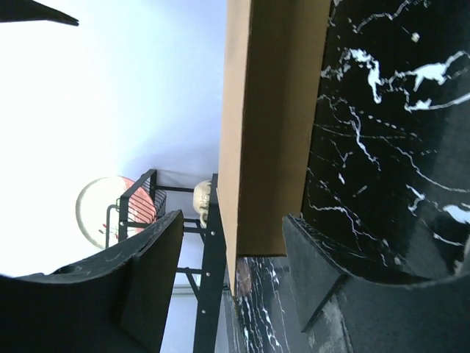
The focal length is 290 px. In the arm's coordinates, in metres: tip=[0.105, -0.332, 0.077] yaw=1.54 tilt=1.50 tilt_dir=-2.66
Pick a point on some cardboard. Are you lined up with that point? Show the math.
Cardboard: pixel (275, 44)
Where the gripper would land if it went straight down: (359, 218)
Error right in the picture ≈ -0.028 m
Error up in the picture ≈ 0.124 m
Picture right, in the arm's axes = (cos(yaw), sin(yaw)) = (cos(1.54), sin(1.54)) = (0.031, 1.000)
Picture up, in the arm's axes = (-sin(yaw), cos(yaw)) = (-1.000, 0.031)
Move = error right × picture right + error up × picture up = -0.028 × (0.031, 1.000) + 0.124 × (-1.000, 0.031) = (-0.125, -0.024) m
New position = tip + move = (0.105, -0.332) + (-0.125, -0.024) = (-0.020, -0.356) m
Length of the move = √((-0.125)² + (-0.024)²) = 0.127 m
Lined up (within 0.02 m)? 0.127 ≥ 0.02, so no
